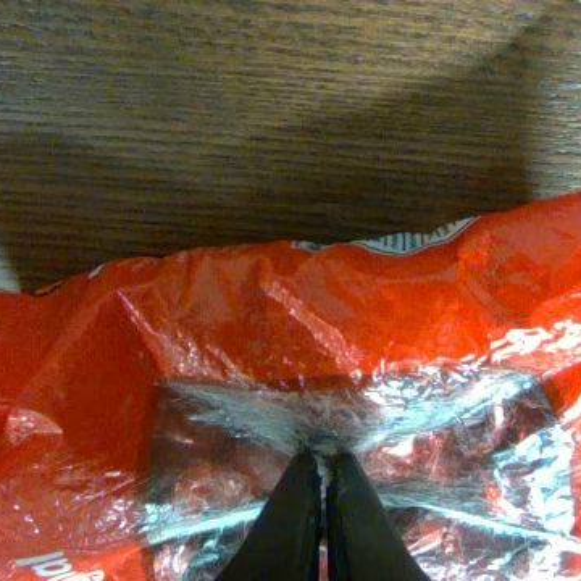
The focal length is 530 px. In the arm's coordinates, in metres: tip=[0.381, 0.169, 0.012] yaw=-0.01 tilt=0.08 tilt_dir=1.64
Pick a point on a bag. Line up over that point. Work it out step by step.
Bag: at (62, 428)
Spot straight below the gripper: (321, 416)
Error right in the picture ≈ -0.041 m
Error up in the picture ≈ 0.016 m, after correcting for the viewing angle (in raw pixels, the point is below the landing spot)
Picture right, in the arm's axes = (cos(yaw), sin(yaw)) = (cos(-0.01), sin(-0.01)) = (1.000, -0.010)
Picture up, in the arm's axes = (-sin(yaw), cos(yaw)) = (0.010, 1.000)
Move = error right × picture right + error up × picture up = -0.041 × (1.000, -0.010) + 0.016 × (0.010, 1.000) = (-0.041, 0.016) m
New position = tip + move = (0.381, 0.169) + (-0.041, 0.016) = (0.340, 0.185) m
Length of the move = √((-0.041)² + 0.016²) = 0.044 m
Lined up to begin with (within 0.02 m)? 0.044 ≥ 0.02, so no
